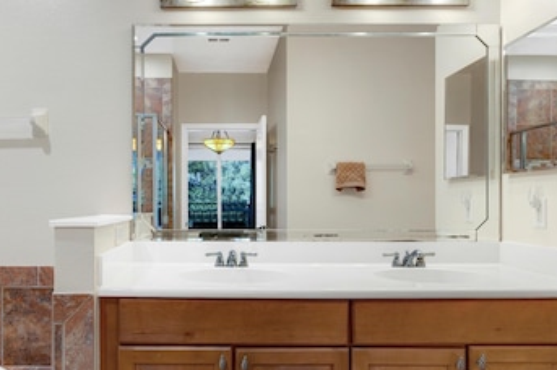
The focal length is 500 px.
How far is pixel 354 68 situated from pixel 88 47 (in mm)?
1166

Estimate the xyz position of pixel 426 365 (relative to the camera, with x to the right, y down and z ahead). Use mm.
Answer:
(466, 586, 1656)

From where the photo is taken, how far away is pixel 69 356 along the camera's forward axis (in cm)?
144

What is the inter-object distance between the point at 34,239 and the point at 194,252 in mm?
696

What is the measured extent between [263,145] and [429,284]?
2.96 feet

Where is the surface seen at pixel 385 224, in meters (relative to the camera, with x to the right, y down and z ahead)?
(0.46, 0.18, 2.30)

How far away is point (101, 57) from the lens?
7.05 feet

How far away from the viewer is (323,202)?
2282mm

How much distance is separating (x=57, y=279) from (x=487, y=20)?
6.93 ft

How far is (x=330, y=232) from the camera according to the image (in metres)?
2.28

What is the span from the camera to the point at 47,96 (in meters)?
2.09

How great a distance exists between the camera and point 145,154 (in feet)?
7.09

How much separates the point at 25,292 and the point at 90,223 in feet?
2.53

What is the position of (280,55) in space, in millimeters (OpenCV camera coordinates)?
(-6, -560, 2288)

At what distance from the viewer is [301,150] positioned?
228cm

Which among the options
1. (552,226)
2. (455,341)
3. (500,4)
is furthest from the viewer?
(500,4)

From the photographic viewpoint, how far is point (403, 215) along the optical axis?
231 cm

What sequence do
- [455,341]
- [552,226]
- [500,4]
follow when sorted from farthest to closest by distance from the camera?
1. [500,4]
2. [552,226]
3. [455,341]

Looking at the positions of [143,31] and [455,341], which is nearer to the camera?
[455,341]

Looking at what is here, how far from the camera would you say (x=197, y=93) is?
2.25 meters

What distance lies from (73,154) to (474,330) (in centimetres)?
168

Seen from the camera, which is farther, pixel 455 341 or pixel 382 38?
pixel 382 38
